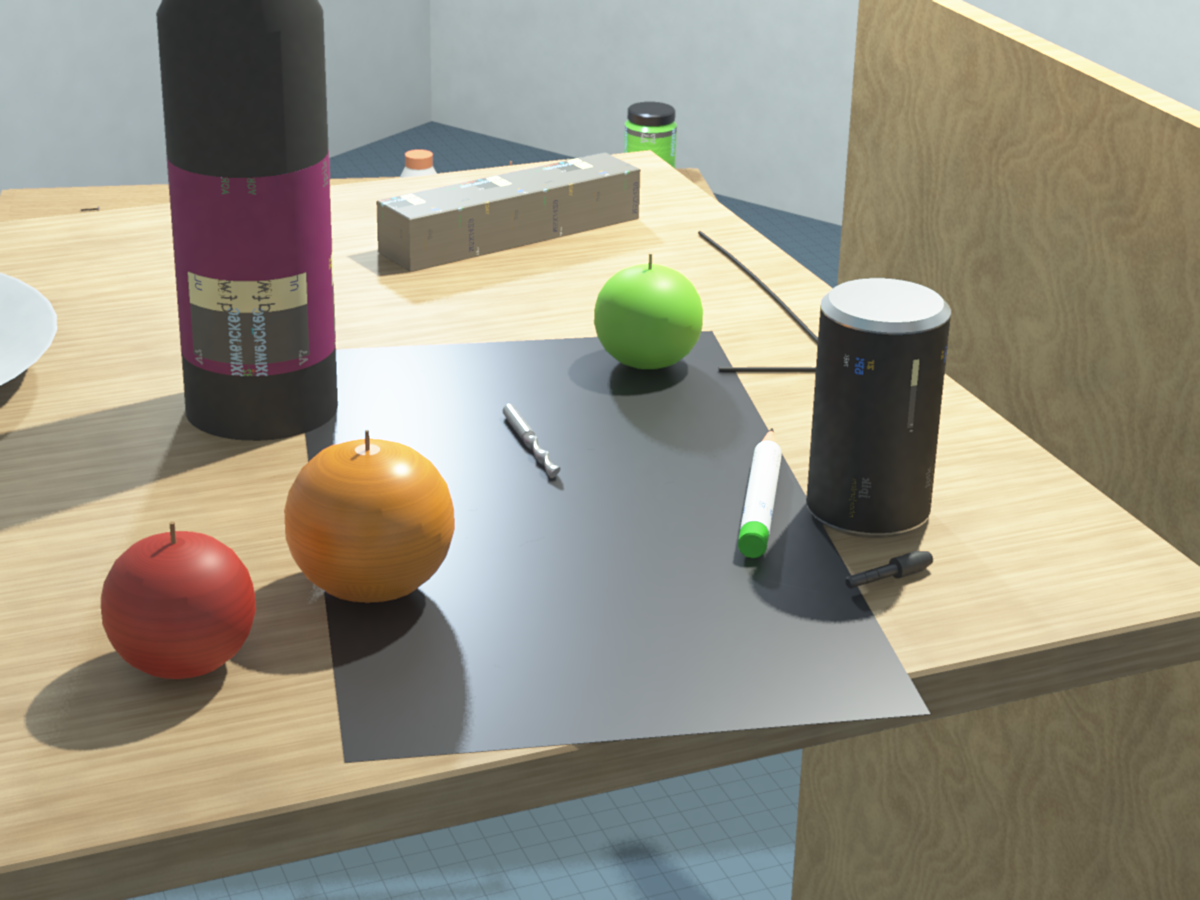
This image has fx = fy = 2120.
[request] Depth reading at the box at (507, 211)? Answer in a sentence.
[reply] It's roughly 1.45 meters from the lens.
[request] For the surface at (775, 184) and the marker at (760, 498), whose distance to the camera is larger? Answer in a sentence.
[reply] It's the surface at (775, 184).
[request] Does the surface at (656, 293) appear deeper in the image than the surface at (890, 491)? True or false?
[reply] True.
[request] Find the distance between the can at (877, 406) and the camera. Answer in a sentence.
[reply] That's 1.06 meters.
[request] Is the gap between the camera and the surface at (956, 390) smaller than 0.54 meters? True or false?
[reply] False.
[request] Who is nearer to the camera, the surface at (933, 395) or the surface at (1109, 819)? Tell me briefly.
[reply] The surface at (933, 395), I think.
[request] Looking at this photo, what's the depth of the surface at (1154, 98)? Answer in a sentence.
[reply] Its depth is about 1.37 meters.
